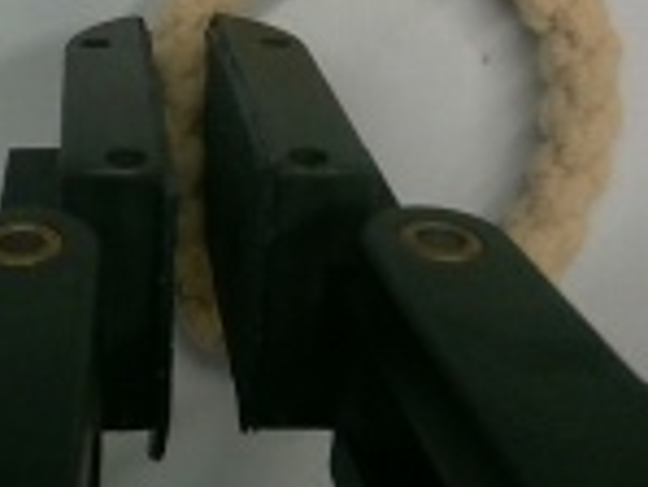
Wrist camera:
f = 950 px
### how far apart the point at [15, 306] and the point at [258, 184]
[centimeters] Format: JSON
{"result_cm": 2.4}

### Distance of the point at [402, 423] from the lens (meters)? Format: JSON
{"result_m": 0.079}

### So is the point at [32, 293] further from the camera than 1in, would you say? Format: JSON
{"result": true}

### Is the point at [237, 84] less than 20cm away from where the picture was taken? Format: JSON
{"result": true}

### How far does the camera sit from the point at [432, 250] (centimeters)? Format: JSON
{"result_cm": 7.9}

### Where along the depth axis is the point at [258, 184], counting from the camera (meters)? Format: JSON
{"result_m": 0.081}

